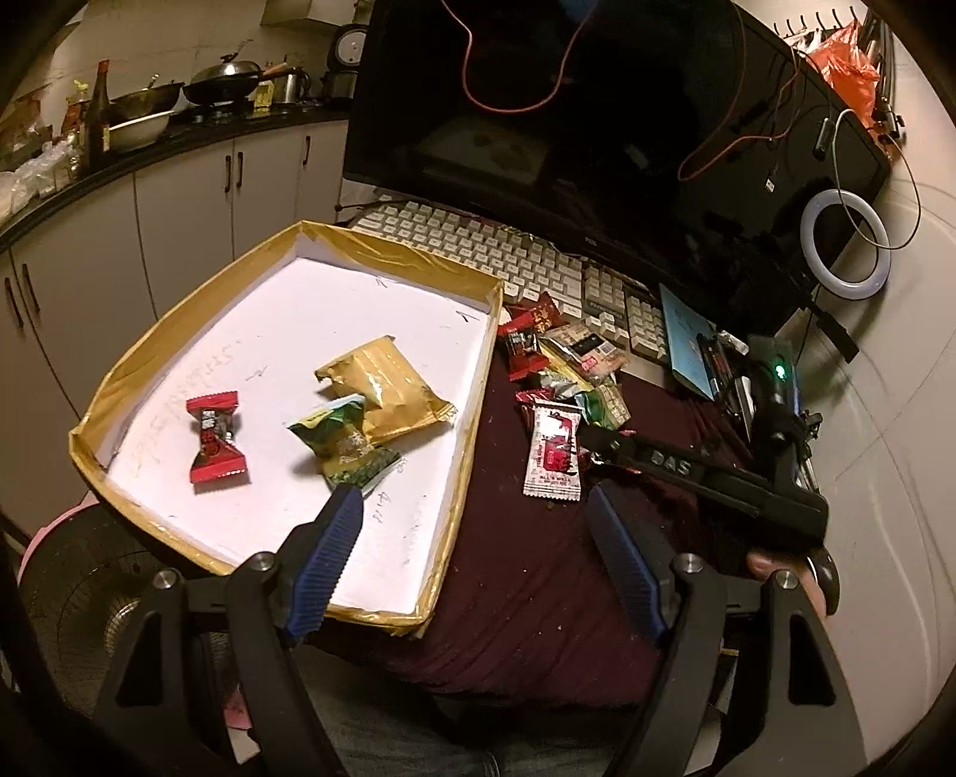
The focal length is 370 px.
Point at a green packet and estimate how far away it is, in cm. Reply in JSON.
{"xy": [345, 450], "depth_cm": 18.7}
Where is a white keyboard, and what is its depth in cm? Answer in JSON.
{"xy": [478, 251], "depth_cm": 40.1}
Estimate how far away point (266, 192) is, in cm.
101.2
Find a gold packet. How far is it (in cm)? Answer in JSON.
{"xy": [383, 389], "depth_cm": 21.8}
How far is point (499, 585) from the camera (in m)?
0.185
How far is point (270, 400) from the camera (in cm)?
21.9
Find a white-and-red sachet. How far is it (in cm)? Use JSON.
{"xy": [553, 452], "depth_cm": 24.8}
